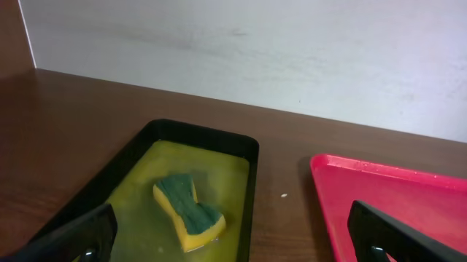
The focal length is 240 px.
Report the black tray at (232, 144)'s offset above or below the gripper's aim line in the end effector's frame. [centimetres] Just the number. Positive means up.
-13
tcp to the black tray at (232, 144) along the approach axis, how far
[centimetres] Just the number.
29
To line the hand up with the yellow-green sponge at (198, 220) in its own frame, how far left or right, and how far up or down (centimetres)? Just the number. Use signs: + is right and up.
(-4, -13)
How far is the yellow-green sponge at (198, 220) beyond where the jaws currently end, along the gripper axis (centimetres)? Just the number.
12
